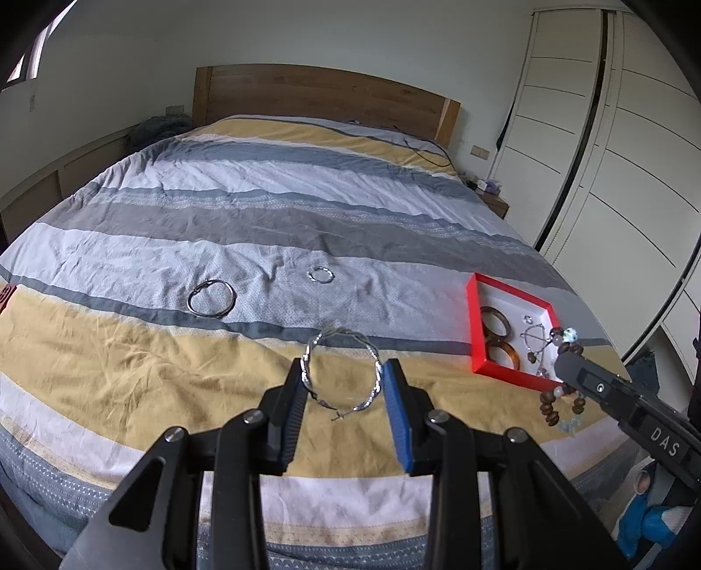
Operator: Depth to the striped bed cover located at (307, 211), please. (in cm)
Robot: 59.1 centimetres
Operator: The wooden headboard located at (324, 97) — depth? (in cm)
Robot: 141.9 centimetres
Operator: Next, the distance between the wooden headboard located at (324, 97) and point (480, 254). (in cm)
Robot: 152.7 centimetres
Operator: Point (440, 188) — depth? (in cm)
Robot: 110.4 centimetres
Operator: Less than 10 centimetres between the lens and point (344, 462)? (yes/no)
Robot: no
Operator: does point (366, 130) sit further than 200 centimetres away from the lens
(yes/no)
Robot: no
